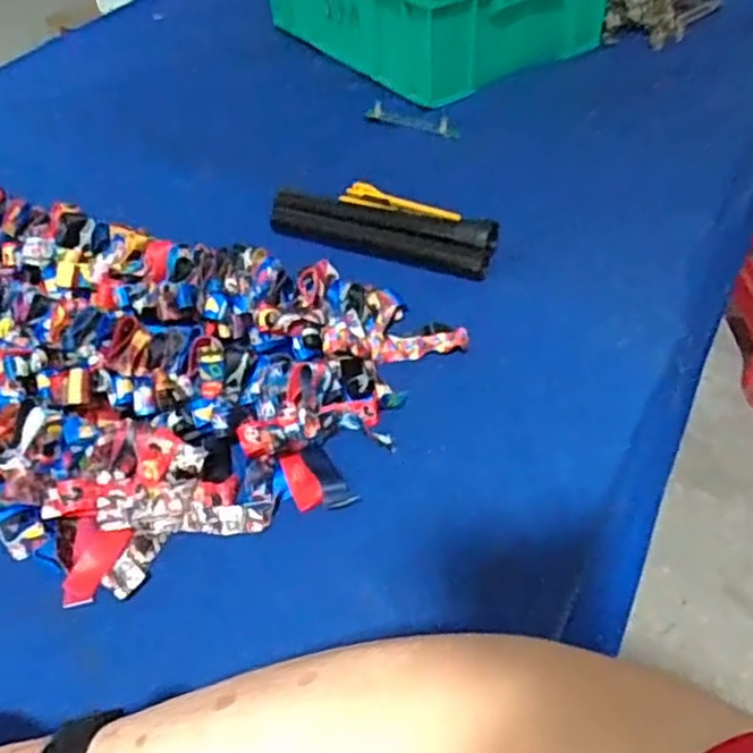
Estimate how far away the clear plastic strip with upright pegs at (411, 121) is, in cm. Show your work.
Edges: (366, 112), (459, 134)
True span ≈ 11.3 cm
Span in pixels = √((459 − 366)² + (134 − 112)²) = 96 px
Focal length ≈ 760 px
Depth = focal length × true span / span in pixels = 760 × 11.3 / 96 = 89.5 cm
